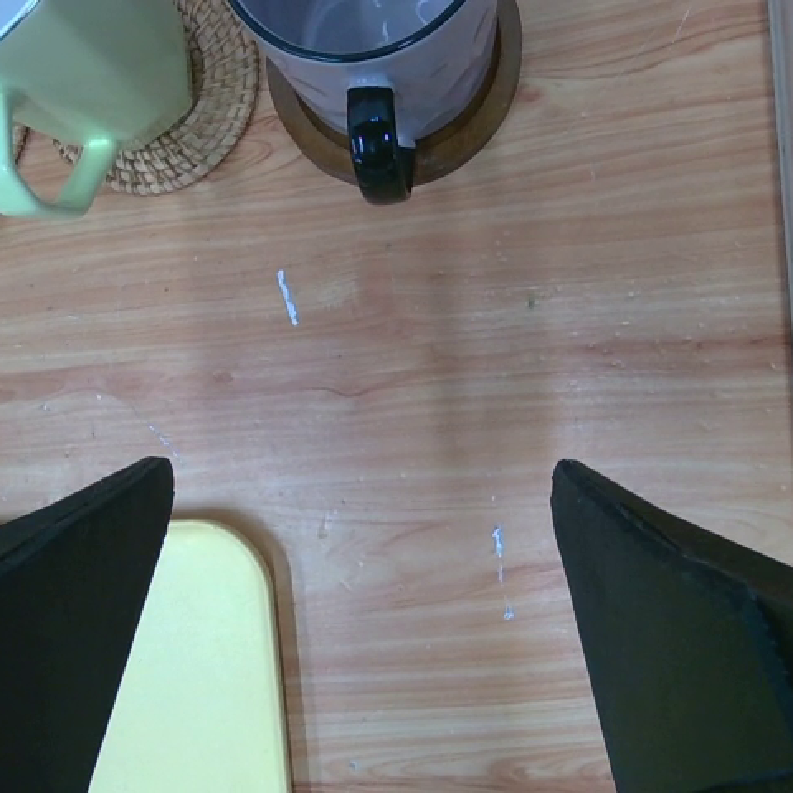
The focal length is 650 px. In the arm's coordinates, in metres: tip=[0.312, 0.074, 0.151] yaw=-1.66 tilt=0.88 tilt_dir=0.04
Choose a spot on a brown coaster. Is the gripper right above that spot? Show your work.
Brown coaster: at (483, 99)
Spot straight below the gripper: (418, 438)
Gap right in the image ≈ 0.029 m
Gap up in the image ≈ 0.140 m
Image right, in the arm's axes = (cos(yaw), sin(yaw)) = (cos(-1.66), sin(-1.66)) = (-0.089, -0.996)
Image up, in the arm's axes = (-sin(yaw), cos(yaw)) = (0.996, -0.089)
Move = gap right × image right + gap up × image up = 0.029 × (-0.089, -0.996) + 0.140 × (0.996, -0.089) = (0.137, -0.041) m
New position = tip + move = (0.312, 0.074) + (0.137, -0.041) = (0.449, 0.033) m
Distance to move = √(0.137² + (-0.041)²) = 0.143 m
Lined up (within 0.02 m)? 0.143 ≥ 0.02, so no
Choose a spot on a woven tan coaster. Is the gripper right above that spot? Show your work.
Woven tan coaster: at (202, 116)
Spot straight below the gripper: (418, 438)
Gap right in the image ≈ -0.097 m
Gap up in the image ≈ 0.144 m
Image right, in the arm's axes = (cos(yaw), sin(yaw)) = (cos(-1.66), sin(-1.66)) = (-0.089, -0.996)
Image up, in the arm's axes = (-sin(yaw), cos(yaw)) = (0.996, -0.089)
Move = gap right × image right + gap up × image up = -0.097 × (-0.089, -0.996) + 0.144 × (0.996, -0.089) = (0.152, 0.084) m
New position = tip + move = (0.312, 0.074) + (0.152, 0.084) = (0.464, 0.158) m
Distance to move = √(0.152² + 0.084²) = 0.174 m
Lined up (within 0.02 m)? 0.174 ≥ 0.02, so no
